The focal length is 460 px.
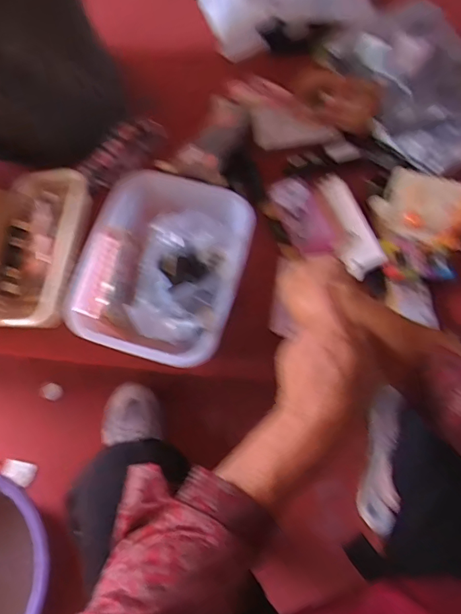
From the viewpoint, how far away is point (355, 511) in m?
0.774

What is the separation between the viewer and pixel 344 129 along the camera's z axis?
82.9cm

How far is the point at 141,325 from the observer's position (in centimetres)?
60.9

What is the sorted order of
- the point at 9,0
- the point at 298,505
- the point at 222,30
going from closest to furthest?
the point at 9,0 < the point at 298,505 < the point at 222,30

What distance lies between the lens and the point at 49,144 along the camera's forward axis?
2.343 ft

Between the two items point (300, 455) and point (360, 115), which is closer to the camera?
point (300, 455)

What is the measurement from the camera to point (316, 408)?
13.66 inches

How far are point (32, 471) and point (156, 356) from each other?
0.347 metres

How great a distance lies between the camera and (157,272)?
640 mm

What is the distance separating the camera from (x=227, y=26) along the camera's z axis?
953mm

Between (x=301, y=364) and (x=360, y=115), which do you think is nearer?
(x=301, y=364)

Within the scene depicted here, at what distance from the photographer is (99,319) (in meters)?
0.626

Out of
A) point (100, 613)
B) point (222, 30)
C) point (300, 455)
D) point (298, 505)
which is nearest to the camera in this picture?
point (100, 613)

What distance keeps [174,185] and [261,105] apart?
0.243 meters

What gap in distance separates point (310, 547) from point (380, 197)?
570 mm

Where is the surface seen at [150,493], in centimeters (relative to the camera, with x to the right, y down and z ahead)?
(-5.7, 13.1, 32.2)

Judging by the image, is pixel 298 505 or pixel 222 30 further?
pixel 222 30

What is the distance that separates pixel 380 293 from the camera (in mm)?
742

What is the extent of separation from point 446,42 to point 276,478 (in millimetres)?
806

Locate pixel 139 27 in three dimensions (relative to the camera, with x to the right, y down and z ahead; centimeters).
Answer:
(-20.1, -61.6, 99.6)

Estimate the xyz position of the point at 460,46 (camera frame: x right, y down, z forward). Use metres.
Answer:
(0.369, -0.423, 0.783)

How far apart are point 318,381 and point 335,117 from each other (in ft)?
2.011

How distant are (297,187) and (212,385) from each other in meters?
0.369
